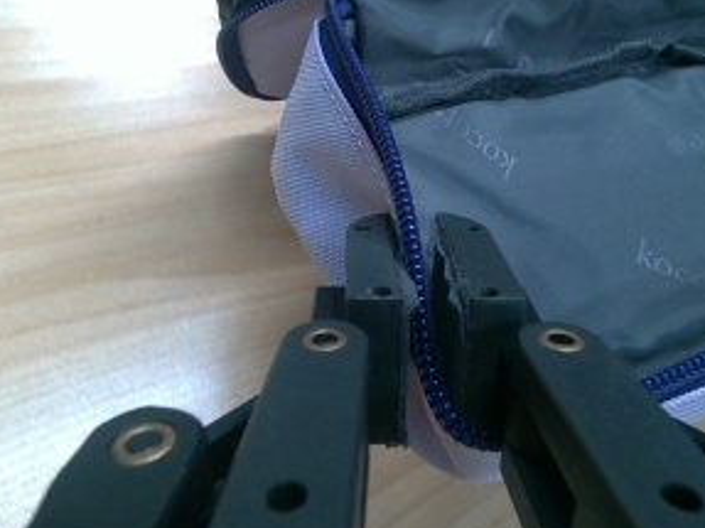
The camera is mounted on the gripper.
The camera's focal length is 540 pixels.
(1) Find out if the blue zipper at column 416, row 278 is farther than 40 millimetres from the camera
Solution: Yes
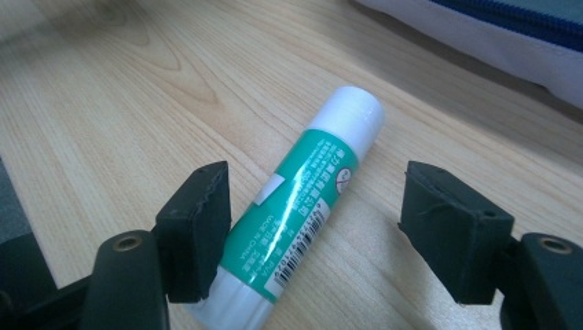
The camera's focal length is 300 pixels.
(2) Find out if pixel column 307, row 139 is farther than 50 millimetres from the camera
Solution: Yes
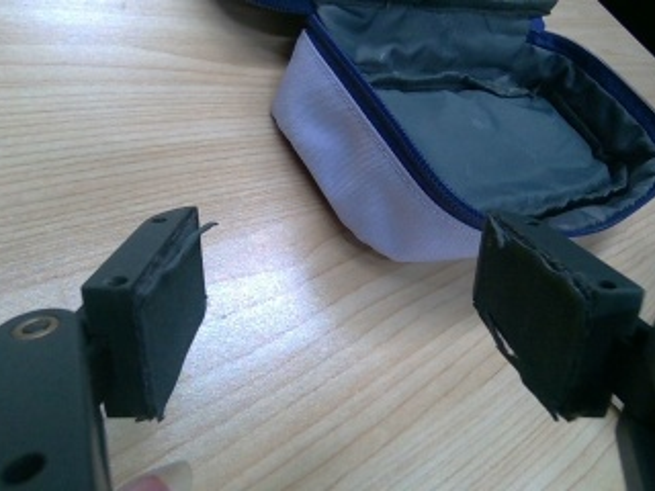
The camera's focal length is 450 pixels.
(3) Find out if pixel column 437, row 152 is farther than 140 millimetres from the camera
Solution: Yes
